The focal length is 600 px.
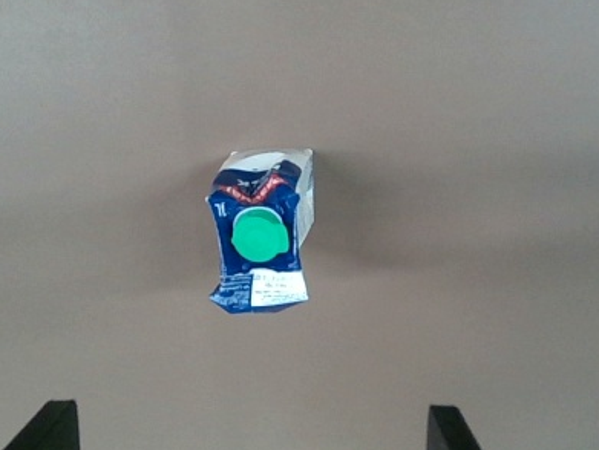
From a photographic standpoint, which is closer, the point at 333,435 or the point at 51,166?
the point at 51,166

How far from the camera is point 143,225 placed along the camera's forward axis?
565 millimetres

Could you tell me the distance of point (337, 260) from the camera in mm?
567

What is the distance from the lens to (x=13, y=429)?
2.070ft

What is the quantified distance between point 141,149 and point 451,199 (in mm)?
289

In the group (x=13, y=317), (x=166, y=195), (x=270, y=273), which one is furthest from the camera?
(x=13, y=317)

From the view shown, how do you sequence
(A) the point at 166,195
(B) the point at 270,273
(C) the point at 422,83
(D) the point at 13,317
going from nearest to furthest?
(B) the point at 270,273, (C) the point at 422,83, (A) the point at 166,195, (D) the point at 13,317

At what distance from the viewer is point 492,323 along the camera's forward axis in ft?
1.898

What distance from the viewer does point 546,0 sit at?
1.631 ft

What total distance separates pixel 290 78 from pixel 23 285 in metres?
0.332

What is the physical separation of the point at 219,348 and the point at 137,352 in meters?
0.085

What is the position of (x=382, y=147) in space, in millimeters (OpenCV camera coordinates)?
(75, -70, 536)

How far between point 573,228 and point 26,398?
1.877 feet

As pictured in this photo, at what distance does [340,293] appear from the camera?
576mm

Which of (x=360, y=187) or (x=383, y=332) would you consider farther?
(x=383, y=332)

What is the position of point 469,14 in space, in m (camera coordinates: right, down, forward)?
(0.146, -0.181, 0.503)

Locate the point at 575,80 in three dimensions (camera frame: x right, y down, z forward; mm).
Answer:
(242, -127, 514)

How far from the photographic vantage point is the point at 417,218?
55.3 cm

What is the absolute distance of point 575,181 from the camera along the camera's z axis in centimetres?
53.8

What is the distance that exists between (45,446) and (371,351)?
19.15 inches

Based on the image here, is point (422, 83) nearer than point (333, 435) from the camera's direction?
Yes

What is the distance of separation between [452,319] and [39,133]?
42.9 cm

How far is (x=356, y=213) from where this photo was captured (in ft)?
1.818
